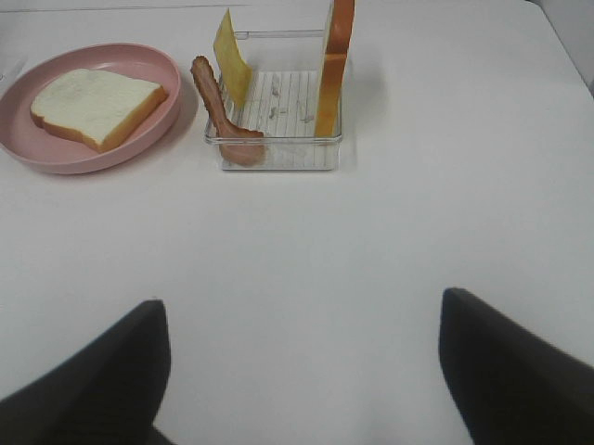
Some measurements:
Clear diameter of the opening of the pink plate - 19.1 cm
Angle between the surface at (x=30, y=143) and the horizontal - 15 deg
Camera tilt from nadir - 37 deg
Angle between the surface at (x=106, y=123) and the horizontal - 11 deg
